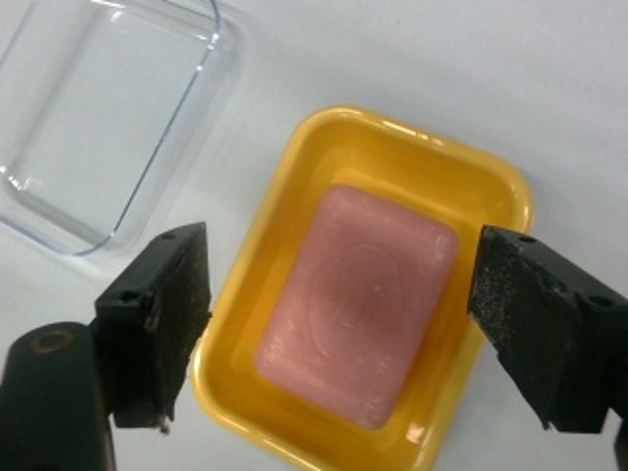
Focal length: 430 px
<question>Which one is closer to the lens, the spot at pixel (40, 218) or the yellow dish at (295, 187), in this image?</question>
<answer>The yellow dish at (295, 187), it seems.</answer>
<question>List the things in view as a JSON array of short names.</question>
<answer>["yellow dish", "pink soap bar", "clear container", "black gripper fingers", "white surface"]</answer>
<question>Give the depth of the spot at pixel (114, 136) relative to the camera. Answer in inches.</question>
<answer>8.4 in or so.</answer>
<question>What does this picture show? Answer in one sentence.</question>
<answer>A robot gripper's two dark fingers are positioned on either side of a yellow dish holding a pink bar that looks like soap, with a clear container nearby on a white surface.</answer>
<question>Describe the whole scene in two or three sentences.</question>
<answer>A glossy yellow dish with rounded corners sits on a plain white surface, with a pink, soap-like bar lying inside it. Two black gripper fingers reach in from the left and right sides of the view. At the upper left, part of an empty clear container is visible.</answer>
